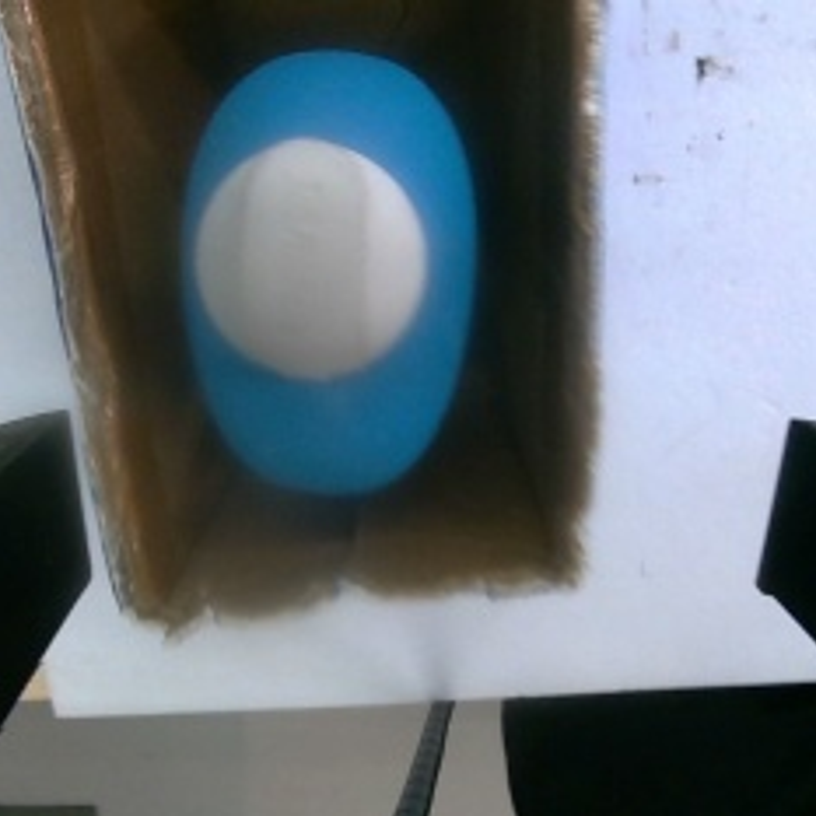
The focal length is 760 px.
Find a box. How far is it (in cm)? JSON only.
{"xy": [117, 103], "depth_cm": 16.4}
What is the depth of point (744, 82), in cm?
26.9
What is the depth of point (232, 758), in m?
1.153
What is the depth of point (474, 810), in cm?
113.4
